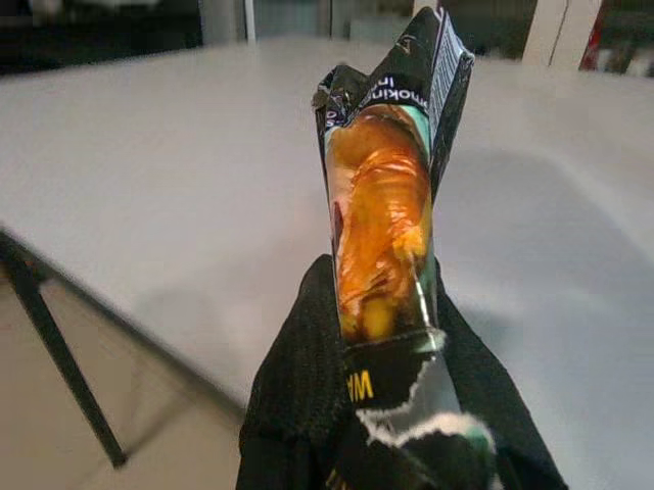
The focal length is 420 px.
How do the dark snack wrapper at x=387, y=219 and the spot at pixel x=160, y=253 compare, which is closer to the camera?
dark snack wrapper at x=387, y=219
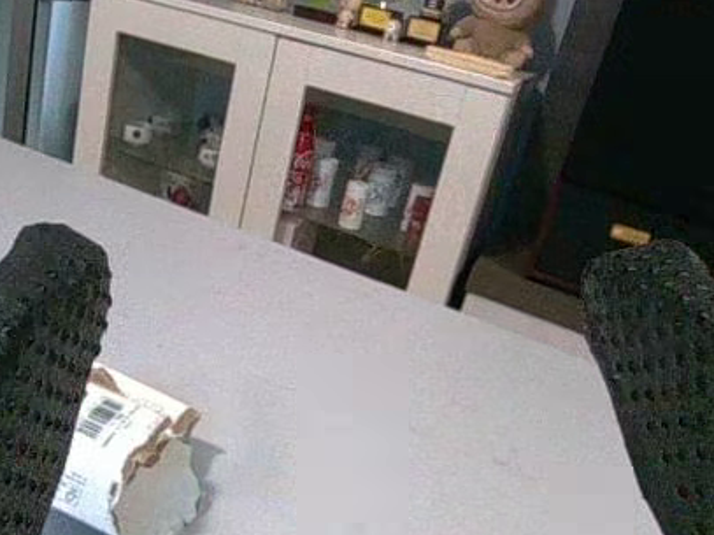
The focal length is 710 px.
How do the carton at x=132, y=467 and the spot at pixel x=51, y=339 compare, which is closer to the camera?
spot at pixel x=51, y=339
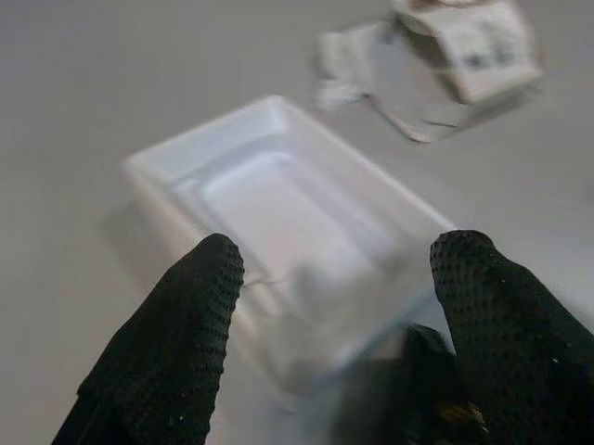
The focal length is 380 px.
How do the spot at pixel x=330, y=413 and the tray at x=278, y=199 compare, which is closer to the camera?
spot at pixel x=330, y=413
